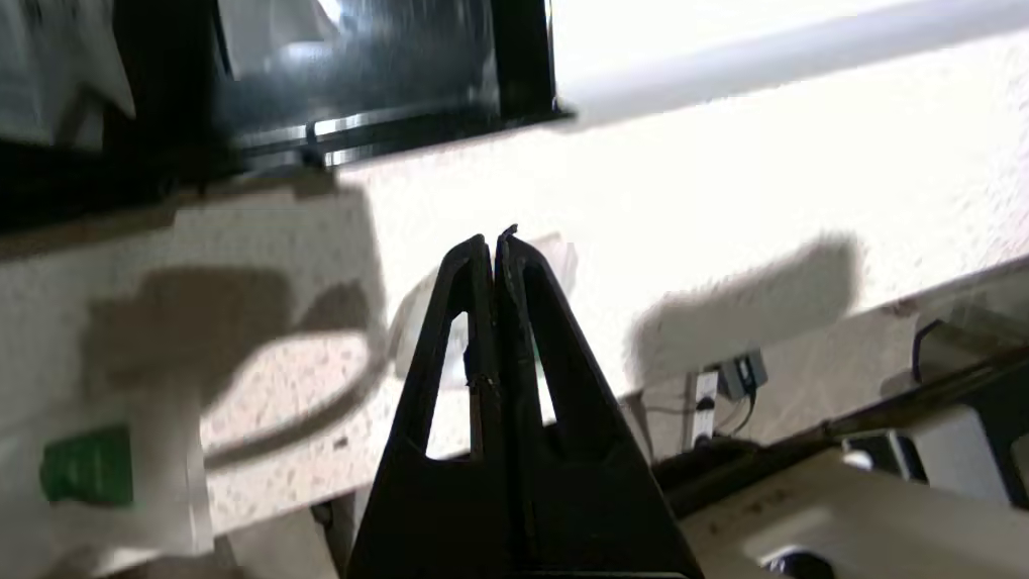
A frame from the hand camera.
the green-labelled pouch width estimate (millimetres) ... 29
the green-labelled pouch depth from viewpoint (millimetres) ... 223
